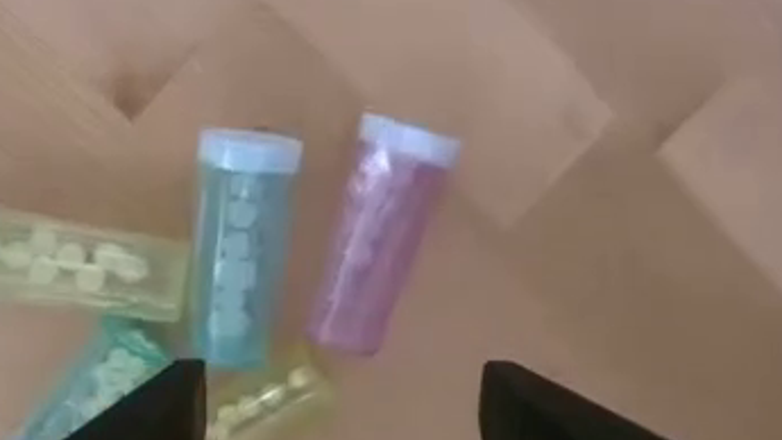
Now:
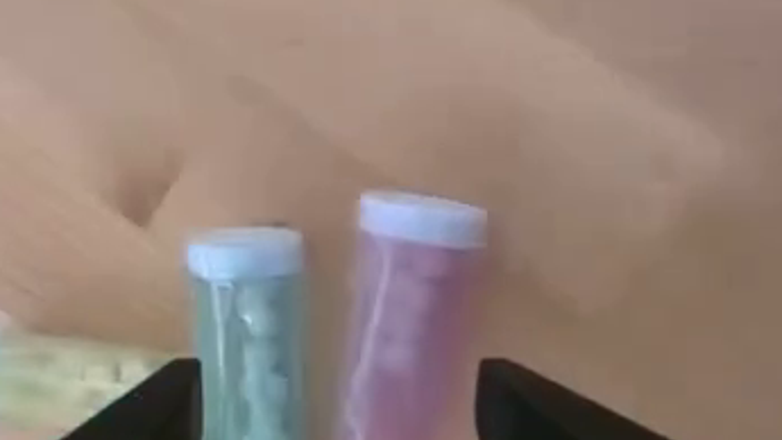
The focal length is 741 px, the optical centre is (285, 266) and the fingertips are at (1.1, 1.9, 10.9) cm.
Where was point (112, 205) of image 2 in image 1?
[103, 95]
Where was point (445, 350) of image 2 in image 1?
[405, 252]
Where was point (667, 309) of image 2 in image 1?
[560, 232]
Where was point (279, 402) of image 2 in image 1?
[250, 286]
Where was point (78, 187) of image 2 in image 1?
[69, 74]
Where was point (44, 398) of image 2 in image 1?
[14, 273]
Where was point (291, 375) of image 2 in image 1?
[267, 262]
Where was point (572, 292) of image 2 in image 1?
[496, 210]
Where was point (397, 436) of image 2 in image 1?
[358, 319]
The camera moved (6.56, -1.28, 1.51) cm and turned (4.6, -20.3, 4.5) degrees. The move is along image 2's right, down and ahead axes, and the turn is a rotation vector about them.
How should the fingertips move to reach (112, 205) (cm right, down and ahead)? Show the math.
In image 1: (103, 95)
Lens distortion: small
With the camera's turn undone = (103, 95) rotated by (-4.6, 20.3, -4.5) degrees = (360, 165)
Shift in x = 360 - 112 = 248 px
Pixels from centre = 360 - 285 = 75 px
Depth = (focal length · move right - pixels from centre · move ahead) / shift = (741 · 6.56 - 75 · 1.51) / 248 = (4860.96 - 113.25) / 248 = 4747.71 / 248 = 19.1 cm
Right of the camera = (x - centre x) · depth / focal length = (112 - 285) · 19.1 / 741 = -4.5 cm
Down from the camera = (y - centre y) · depth / focal length = (205 - 266) · 19.1 / 741 = -1.6 cm
From the fingertips = (right, down, depth) - fingertips = (-4.5, -1.6, 19.1) - (1.1, 1.9, 10.9) = (-5.6, -3.5, 8.2) cm
If I closed now, would that point be between the fingertips? no
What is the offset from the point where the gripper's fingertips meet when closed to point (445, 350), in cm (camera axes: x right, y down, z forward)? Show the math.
In image 1: (405, 252)
Lens distortion: small
With the camera's turn undone = (405, 252) rotated by (-4.6, 20.3, -4.5) degrees = (705, 292)
Shift in x = 705 - 445 = 260 px
Pixels from centre = 705 - 285 = 420 px
Depth = (focal length · move right - pixels from centre · move ahead) / shift = (741 · 6.56 - 420 · 1.51) / 260 = (4860.96 - 634.2) / 260 = 4226.76 / 260 = 16.3 cm
Right of the camera = (x - centre x) · depth / focal length = (445 - 285) · 16.3 / 741 = 3.5 cm
Down from the camera = (y - centre y) · depth / focal length = (350 - 266) · 16.3 / 741 = 1.8 cm
From the fingertips = (right, down, depth) - fingertips = (3.5, 1.8, 16.3) - (1.1, 1.9, 10.9) = (2.4, -0.1, 5.4) cm
If I closed now, would that point be between the fingertips? no
